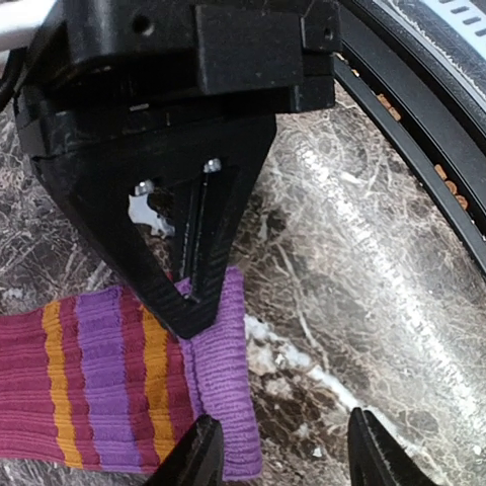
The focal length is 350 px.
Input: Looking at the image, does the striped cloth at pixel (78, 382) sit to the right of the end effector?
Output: no
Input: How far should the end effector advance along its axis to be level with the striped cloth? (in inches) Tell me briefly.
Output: About 1.0 inches.
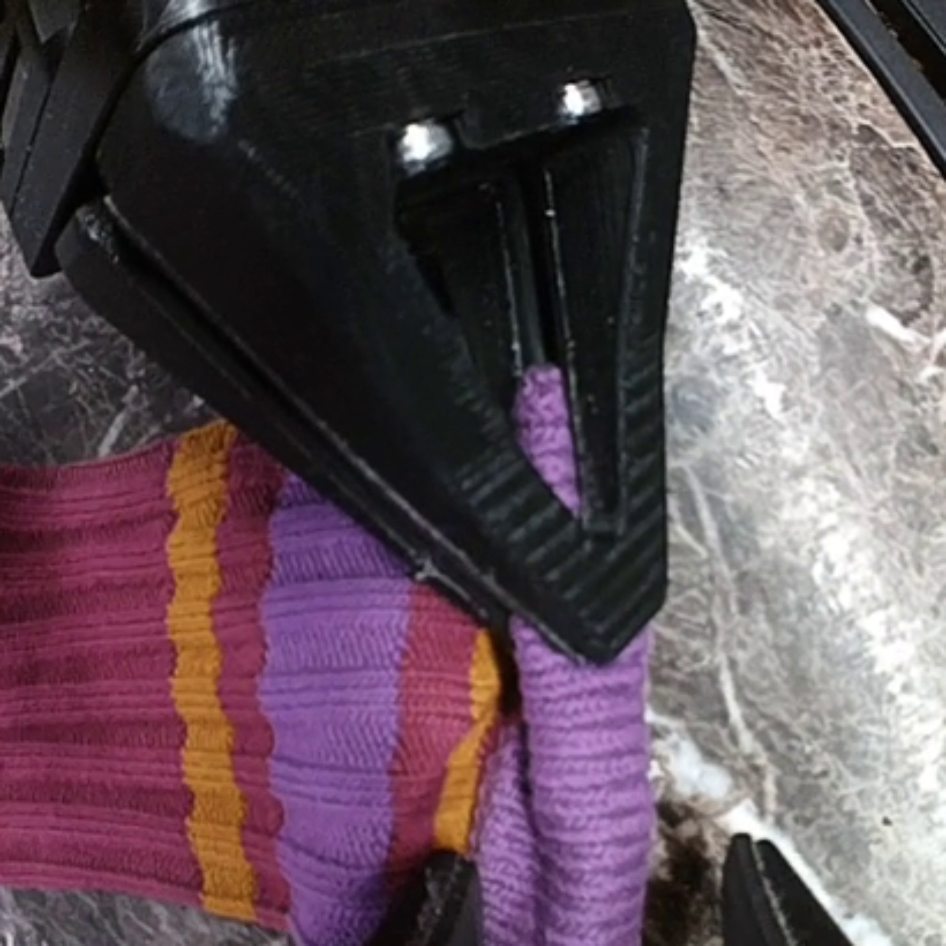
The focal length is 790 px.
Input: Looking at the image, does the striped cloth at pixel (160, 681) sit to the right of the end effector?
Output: no
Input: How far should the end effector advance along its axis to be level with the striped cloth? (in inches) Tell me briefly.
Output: About 0.7 inches.
